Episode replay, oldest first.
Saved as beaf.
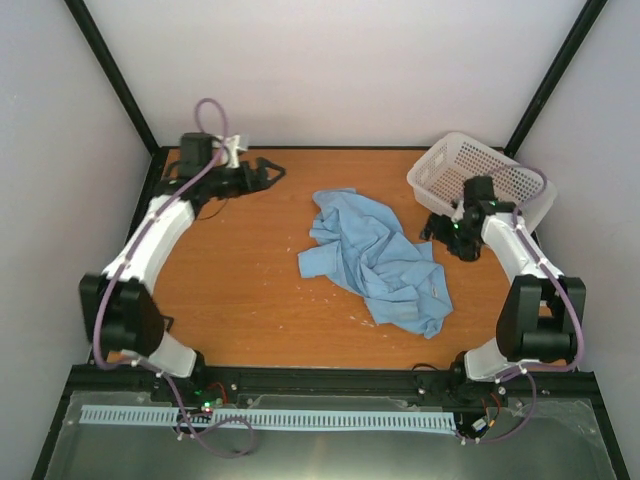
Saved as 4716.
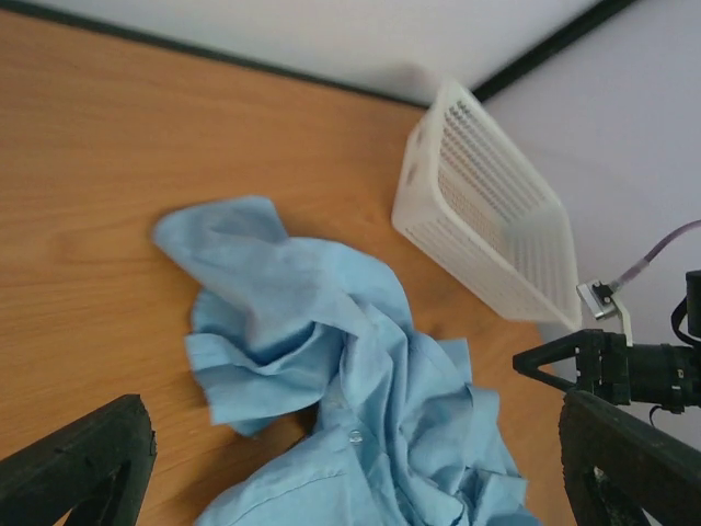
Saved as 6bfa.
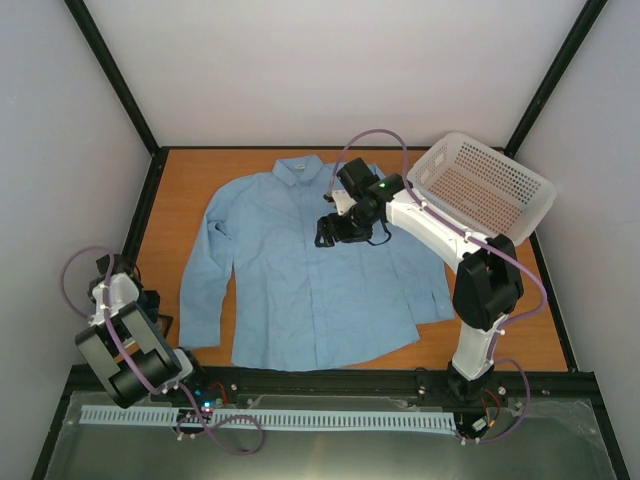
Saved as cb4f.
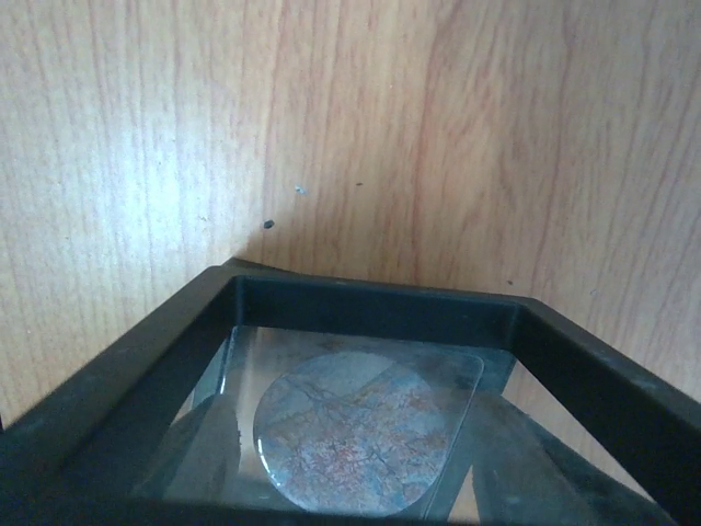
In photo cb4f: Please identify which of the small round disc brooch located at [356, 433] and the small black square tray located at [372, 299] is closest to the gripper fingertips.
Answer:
the small round disc brooch
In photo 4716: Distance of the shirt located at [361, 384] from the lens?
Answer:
34.0 cm
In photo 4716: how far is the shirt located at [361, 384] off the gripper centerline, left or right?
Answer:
0.8 cm to the right
